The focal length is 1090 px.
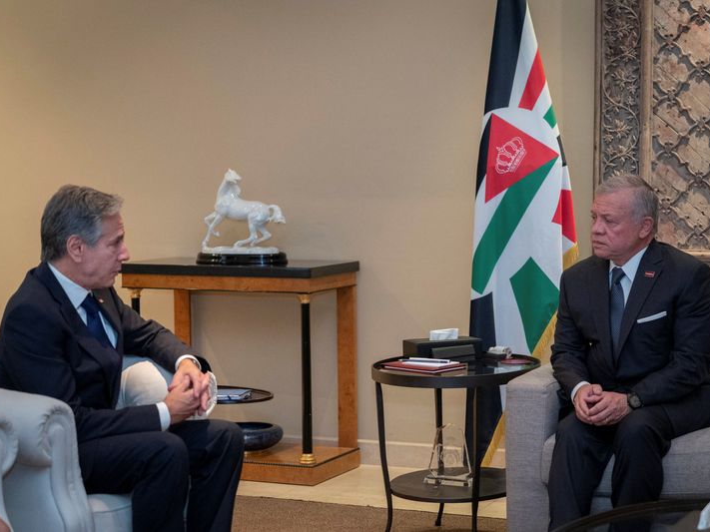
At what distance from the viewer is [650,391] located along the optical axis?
3.21 metres

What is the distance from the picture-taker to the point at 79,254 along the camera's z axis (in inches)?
116

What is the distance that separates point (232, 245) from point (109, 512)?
8.04 feet

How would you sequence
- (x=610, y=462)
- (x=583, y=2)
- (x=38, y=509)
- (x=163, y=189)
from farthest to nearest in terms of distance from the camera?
1. (x=163, y=189)
2. (x=583, y=2)
3. (x=610, y=462)
4. (x=38, y=509)

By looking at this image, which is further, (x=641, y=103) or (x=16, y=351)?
(x=641, y=103)

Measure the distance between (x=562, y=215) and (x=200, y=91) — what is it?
6.23ft

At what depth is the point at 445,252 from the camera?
478 cm

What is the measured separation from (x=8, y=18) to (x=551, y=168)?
300 centimetres

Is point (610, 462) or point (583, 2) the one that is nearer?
point (610, 462)

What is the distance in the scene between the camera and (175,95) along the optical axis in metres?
5.21

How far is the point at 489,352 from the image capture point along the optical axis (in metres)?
3.91

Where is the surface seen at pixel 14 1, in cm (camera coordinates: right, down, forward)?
(-174, -135, 554)

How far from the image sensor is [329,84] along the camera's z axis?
4.93 meters

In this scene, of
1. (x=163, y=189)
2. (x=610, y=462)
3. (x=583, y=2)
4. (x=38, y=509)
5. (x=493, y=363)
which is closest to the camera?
(x=38, y=509)

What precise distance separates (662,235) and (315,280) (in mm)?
1432

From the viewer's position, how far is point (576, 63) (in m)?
4.48

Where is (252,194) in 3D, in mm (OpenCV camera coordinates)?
(-484, -338, 5107)

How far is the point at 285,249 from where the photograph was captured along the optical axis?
5.06 meters

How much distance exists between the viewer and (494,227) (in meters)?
4.32

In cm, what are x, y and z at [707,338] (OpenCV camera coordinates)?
(106, 22, 326)

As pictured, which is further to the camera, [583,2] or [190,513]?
[583,2]

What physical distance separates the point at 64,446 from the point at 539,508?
4.66 feet

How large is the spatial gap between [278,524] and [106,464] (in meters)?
1.31
